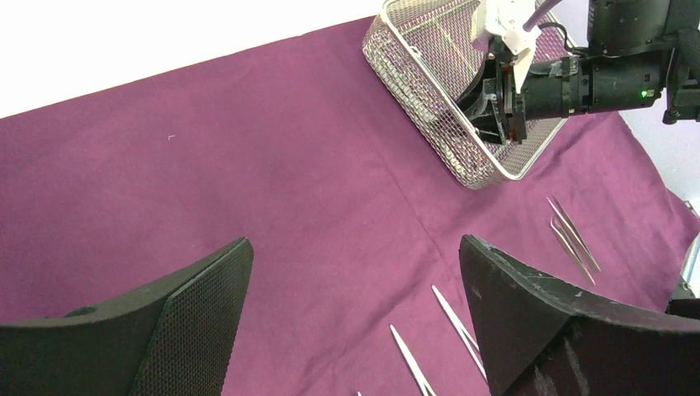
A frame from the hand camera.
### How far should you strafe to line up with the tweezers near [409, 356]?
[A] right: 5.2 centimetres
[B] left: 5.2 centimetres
[A]

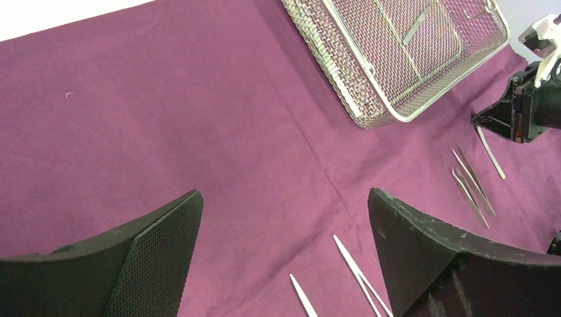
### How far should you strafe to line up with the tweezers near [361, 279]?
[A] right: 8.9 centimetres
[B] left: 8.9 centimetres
[A]

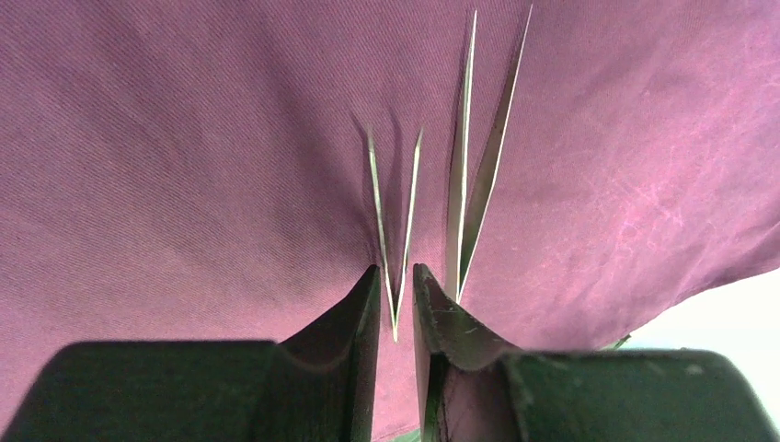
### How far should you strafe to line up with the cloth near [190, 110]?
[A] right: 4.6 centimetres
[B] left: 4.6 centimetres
[B]

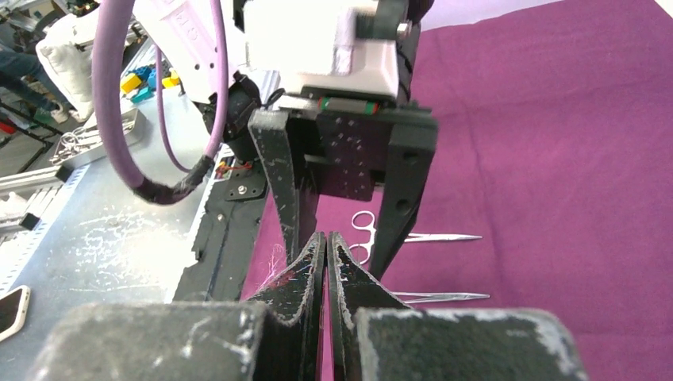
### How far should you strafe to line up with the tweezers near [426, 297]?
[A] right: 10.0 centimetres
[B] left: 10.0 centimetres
[A]

